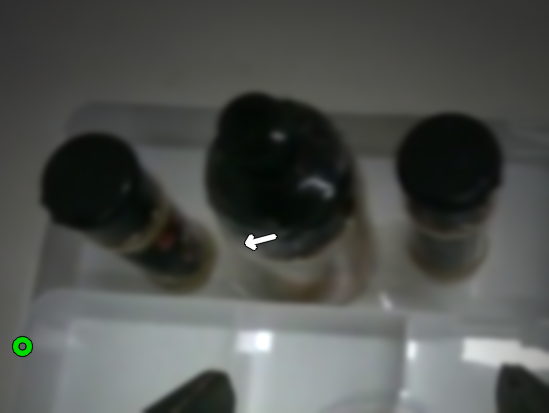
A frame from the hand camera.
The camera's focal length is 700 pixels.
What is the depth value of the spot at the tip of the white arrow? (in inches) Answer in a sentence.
Measured from the camera, the spot at the tip of the white arrow is 10.9 inches away.
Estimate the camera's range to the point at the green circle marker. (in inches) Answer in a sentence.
Looking through the camera, the point at the green circle marker is about 13.5 inches away.
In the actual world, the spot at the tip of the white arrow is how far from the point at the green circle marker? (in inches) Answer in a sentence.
Taking depth into account, the spot at the tip of the white arrow and the point at the green circle marker are 5.4 inches apart.
